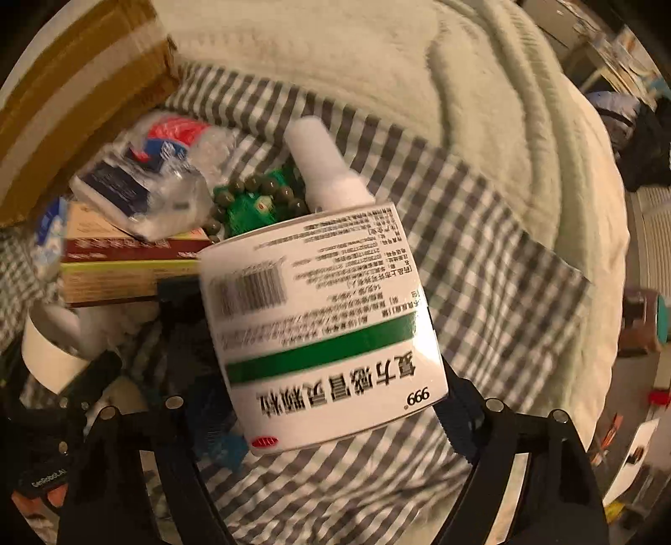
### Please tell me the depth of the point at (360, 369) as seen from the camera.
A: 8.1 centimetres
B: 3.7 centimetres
A

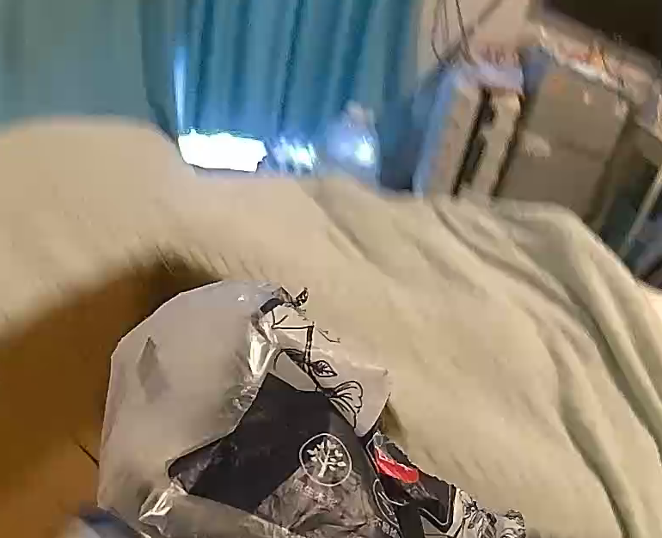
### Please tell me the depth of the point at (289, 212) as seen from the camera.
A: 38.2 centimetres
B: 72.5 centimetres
B

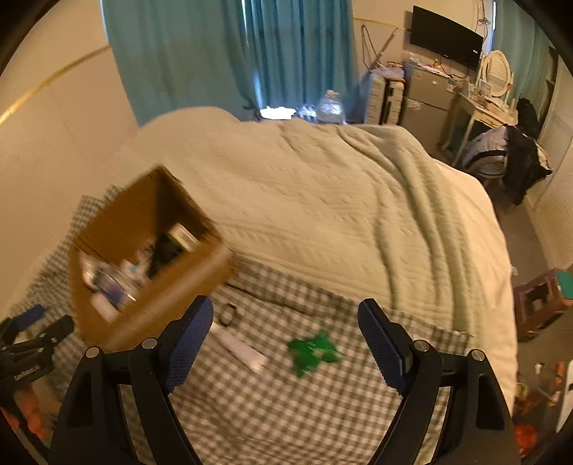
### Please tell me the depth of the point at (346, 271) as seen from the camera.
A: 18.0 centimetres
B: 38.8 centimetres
B

